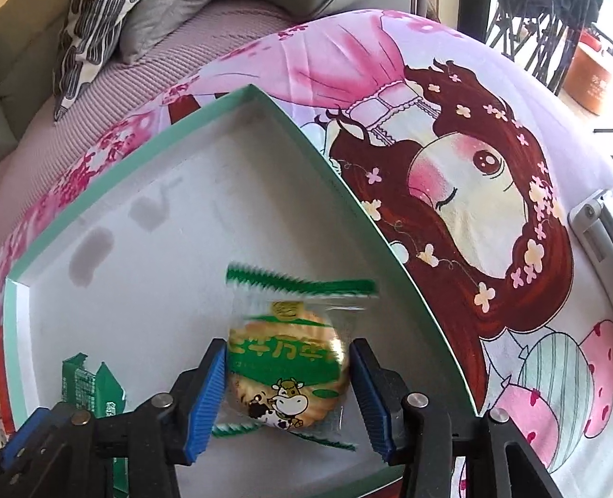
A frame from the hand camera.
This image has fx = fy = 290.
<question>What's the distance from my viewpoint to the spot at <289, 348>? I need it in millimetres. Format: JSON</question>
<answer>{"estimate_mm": 106}</answer>
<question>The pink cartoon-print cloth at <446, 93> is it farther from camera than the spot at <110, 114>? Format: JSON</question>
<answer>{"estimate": false}</answer>
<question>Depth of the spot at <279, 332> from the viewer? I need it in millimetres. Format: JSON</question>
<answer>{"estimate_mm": 109}</answer>
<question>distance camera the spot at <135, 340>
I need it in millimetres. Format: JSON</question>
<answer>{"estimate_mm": 147}</answer>
